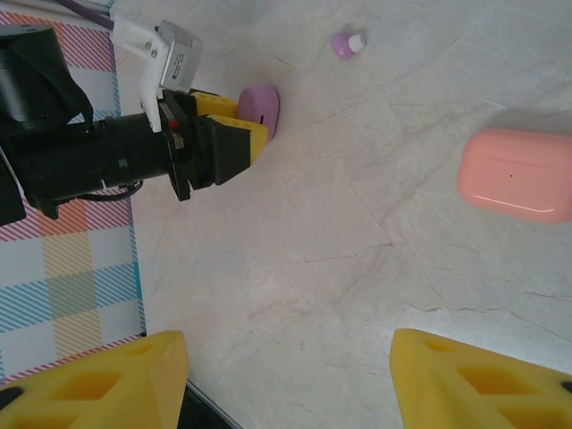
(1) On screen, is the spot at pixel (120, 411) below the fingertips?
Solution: Yes.
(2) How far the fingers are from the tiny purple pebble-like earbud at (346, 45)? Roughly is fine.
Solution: I estimate 24 cm.
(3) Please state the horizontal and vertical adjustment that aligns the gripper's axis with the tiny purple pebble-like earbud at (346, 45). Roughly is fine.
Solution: The gripper should go 5 cm right and 7 cm up.
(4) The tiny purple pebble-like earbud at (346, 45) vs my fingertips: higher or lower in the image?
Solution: In the image, the tiny purple pebble-like earbud at (346, 45) appears higher than the fingertips.
